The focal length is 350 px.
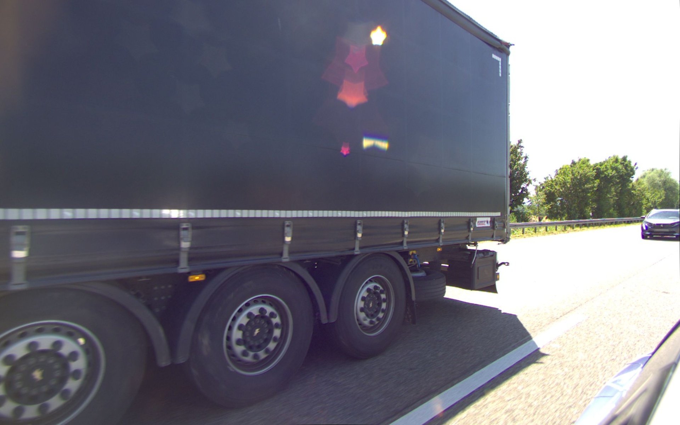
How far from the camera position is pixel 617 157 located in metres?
52.3

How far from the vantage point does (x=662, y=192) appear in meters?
75.5

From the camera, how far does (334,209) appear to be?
2969 millimetres

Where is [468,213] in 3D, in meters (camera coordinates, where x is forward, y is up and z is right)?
(4.58, -0.06, 1.74)

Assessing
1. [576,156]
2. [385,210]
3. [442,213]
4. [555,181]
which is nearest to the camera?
[385,210]

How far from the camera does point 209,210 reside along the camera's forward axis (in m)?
2.29

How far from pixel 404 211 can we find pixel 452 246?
219cm

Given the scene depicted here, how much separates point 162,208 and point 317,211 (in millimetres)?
1169

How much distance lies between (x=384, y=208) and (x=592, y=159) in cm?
5076

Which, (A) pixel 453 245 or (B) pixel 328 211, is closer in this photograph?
(B) pixel 328 211

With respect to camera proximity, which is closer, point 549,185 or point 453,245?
point 453,245

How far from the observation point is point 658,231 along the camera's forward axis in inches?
737

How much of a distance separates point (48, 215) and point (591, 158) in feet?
189

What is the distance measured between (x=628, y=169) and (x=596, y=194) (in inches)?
604

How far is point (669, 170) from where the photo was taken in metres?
79.7

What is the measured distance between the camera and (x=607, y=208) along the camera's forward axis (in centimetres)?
4586

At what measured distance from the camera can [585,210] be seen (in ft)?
141

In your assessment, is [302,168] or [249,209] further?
[302,168]

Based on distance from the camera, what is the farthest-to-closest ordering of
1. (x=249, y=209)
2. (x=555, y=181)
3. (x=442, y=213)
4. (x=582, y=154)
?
(x=582, y=154)
(x=555, y=181)
(x=442, y=213)
(x=249, y=209)

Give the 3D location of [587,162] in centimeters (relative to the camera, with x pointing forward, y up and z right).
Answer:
(4214, 534, 3013)

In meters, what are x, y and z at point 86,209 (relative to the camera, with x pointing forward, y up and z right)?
(1.86, 0.00, -1.31)

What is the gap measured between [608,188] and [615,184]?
2.30 meters

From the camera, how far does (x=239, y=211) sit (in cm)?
242
